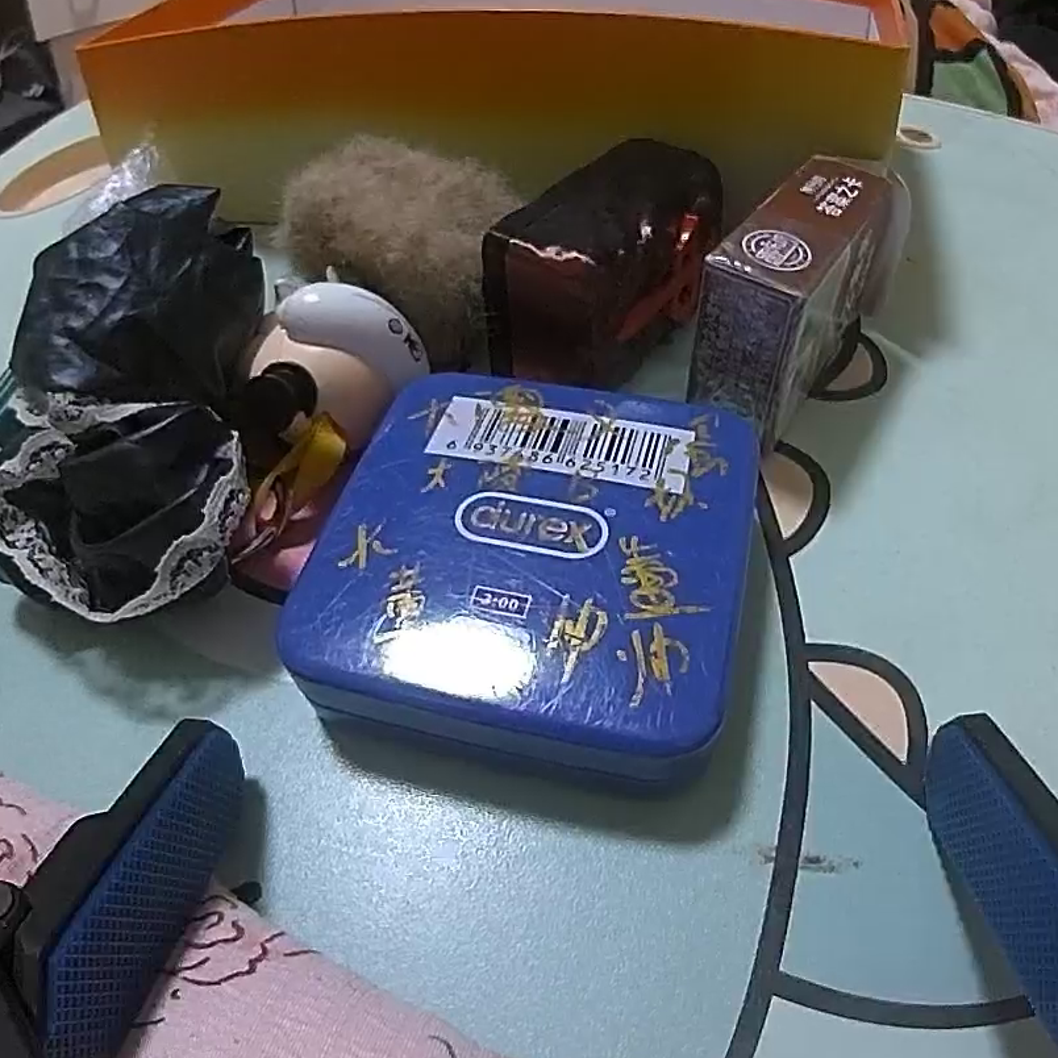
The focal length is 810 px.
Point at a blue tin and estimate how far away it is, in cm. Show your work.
Pixel: (521, 582)
Edge pixels: (318, 540), (741, 606)
Size in pixels = sqrt((741 - 318)^2 + (606 - 540)^2) = 428 px
Physical size ≈ 6.4 cm
Distance = focal length * physical size / size in pixels = 810 * 6.4 / 428 = 12.1 cm
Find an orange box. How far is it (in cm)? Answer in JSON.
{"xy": [521, 46], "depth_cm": 15.9}
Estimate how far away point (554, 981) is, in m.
0.095
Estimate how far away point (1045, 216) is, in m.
0.237
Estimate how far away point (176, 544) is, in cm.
11.7
